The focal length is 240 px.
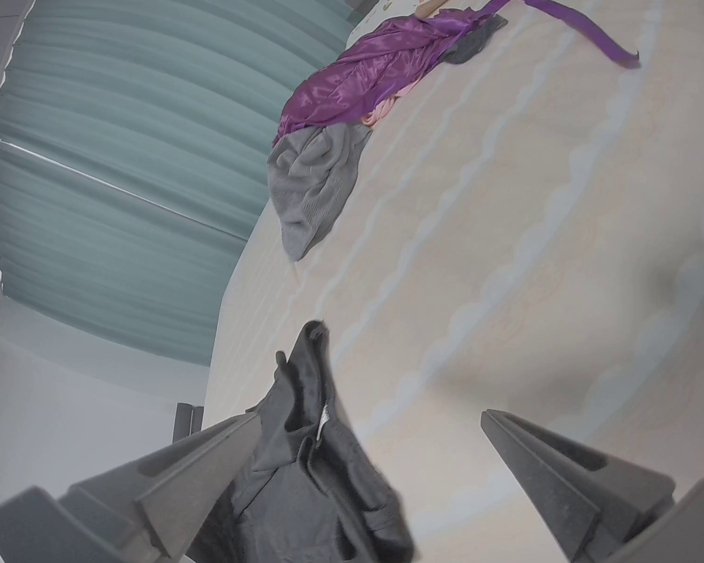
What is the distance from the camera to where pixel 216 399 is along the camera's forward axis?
69.1cm

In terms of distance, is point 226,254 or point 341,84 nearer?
point 341,84

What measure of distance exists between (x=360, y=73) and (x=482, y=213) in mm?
350

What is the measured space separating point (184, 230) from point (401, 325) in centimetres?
185.5

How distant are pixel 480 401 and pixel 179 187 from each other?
1826 millimetres

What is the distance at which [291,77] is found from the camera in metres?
1.15

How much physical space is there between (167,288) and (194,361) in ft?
3.23

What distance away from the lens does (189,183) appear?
133.9 centimetres

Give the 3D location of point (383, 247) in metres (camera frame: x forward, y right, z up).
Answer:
(0.220, 0.029, 0.031)

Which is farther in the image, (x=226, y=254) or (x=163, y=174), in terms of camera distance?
(x=226, y=254)

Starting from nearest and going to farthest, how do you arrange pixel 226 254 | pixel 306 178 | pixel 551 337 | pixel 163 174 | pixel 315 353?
1. pixel 551 337
2. pixel 315 353
3. pixel 306 178
4. pixel 163 174
5. pixel 226 254

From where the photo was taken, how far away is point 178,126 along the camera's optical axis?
1120mm

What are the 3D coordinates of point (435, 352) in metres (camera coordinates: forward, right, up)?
(0.139, 0.051, -0.043)

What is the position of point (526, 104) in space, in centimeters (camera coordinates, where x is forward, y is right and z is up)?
(13.3, 12.9, 13.6)

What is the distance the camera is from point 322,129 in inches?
14.11

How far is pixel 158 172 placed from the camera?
4.029 ft

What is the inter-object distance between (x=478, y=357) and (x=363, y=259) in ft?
0.50

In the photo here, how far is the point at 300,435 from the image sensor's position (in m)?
0.19

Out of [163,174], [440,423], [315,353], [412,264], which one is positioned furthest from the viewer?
[163,174]

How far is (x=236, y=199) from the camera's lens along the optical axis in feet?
4.91

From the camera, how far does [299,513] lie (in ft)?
0.51

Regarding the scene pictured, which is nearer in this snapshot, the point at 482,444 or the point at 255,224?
the point at 482,444

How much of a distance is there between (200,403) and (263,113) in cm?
253.7
